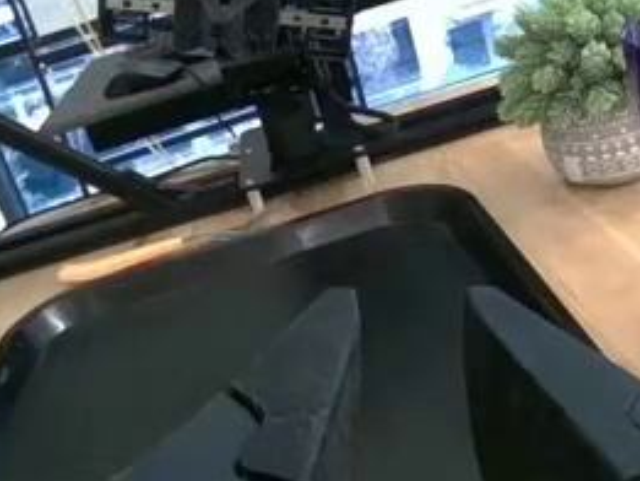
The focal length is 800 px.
less depth (point (x=481, y=214) vs point (x=624, y=457)) = point (x=624, y=457)
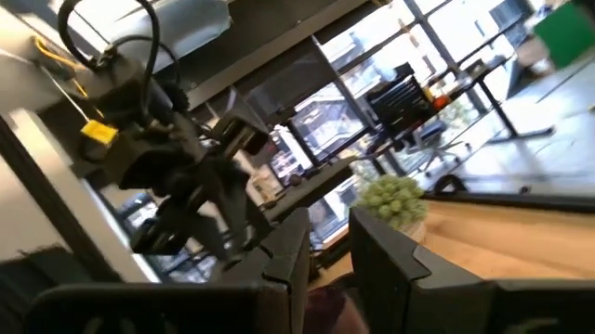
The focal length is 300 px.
less depth (point (x=5, y=313) vs point (x=395, y=318)) = point (x=395, y=318)
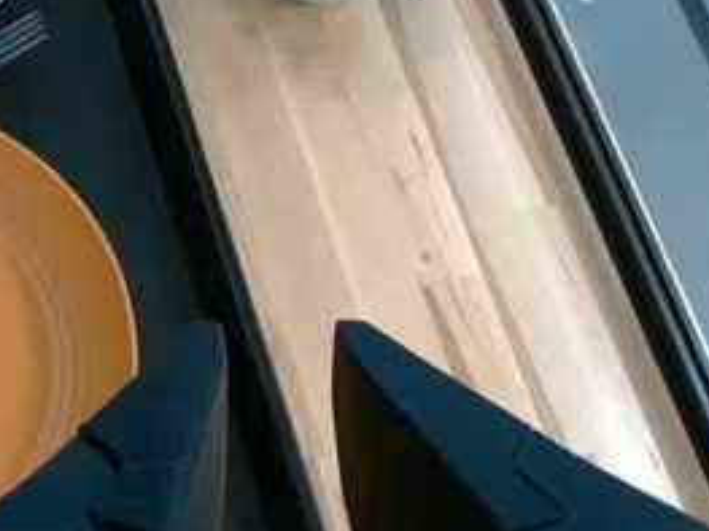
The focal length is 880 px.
less depth (point (x=470, y=122) vs point (x=680, y=149)) = point (x=470, y=122)
